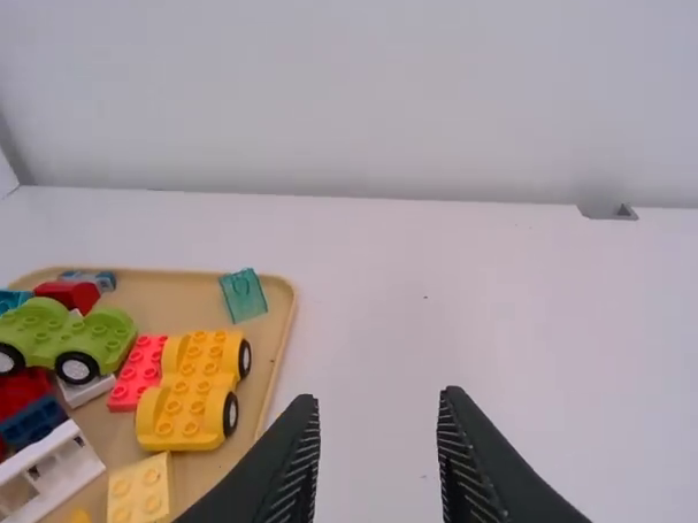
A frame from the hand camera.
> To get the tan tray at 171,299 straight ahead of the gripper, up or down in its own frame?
down
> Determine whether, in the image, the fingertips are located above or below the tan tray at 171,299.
below
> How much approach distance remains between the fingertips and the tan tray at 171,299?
around 27.9cm
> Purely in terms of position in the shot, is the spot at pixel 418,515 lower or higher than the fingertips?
lower
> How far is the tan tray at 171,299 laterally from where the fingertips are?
left by 18.9cm
